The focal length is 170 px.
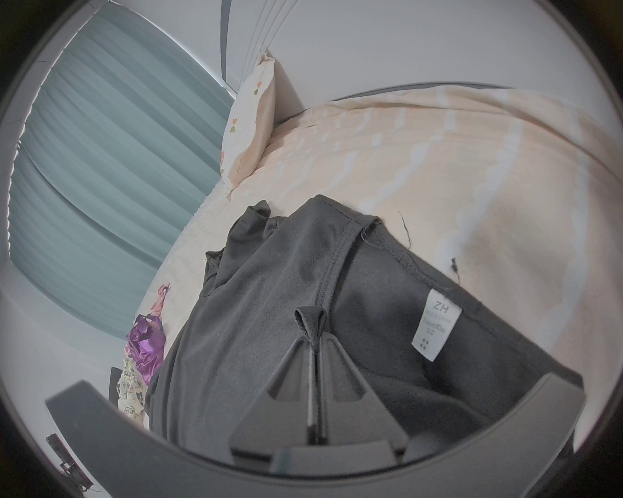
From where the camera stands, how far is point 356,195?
0.526 feet

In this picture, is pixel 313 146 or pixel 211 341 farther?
pixel 313 146

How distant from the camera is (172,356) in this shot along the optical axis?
0.662 feet

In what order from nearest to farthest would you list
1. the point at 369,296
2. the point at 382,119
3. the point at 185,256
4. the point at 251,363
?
the point at 369,296 < the point at 251,363 < the point at 382,119 < the point at 185,256

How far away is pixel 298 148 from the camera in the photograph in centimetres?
34.1

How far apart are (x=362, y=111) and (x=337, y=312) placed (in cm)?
34.0

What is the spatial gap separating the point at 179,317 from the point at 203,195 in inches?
51.34

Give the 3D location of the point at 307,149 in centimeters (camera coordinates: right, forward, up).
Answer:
(-0.6, 30.8, 20.0)

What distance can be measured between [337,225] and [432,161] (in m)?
0.111

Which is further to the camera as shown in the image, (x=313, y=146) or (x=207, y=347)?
(x=313, y=146)

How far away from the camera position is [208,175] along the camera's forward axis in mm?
1193

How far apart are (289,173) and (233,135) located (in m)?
0.289

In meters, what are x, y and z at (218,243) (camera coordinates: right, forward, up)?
(-0.185, 0.313, 0.012)

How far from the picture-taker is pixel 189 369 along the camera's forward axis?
166mm

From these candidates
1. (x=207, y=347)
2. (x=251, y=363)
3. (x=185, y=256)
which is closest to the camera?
(x=251, y=363)

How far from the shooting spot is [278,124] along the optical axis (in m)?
0.623

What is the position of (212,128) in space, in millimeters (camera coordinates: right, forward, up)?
(-776, 1026, 947)

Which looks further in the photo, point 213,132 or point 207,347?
point 213,132

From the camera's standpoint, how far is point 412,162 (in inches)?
5.42

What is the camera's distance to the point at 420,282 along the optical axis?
0.087 metres

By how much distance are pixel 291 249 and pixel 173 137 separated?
153.2 cm

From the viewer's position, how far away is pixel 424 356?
0.068 meters

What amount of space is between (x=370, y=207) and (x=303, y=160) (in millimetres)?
191
